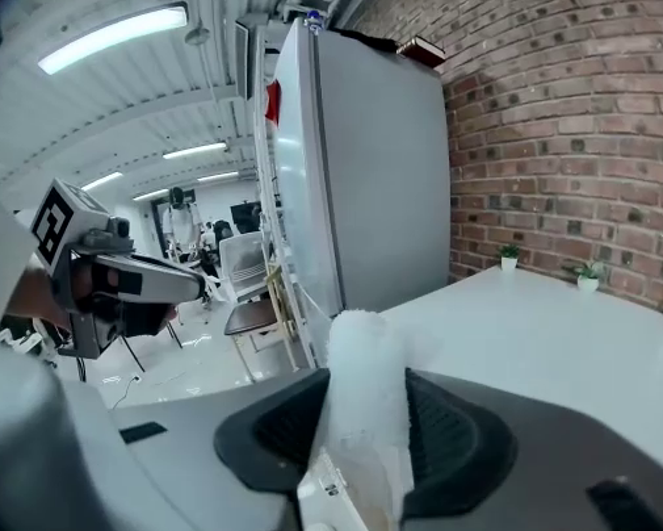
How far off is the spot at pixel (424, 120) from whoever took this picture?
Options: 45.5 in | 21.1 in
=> 21.1 in
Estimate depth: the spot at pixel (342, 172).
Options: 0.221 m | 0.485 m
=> 0.485 m
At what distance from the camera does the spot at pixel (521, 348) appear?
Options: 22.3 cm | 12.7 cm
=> 22.3 cm
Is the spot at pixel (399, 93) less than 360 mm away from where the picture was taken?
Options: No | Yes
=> No
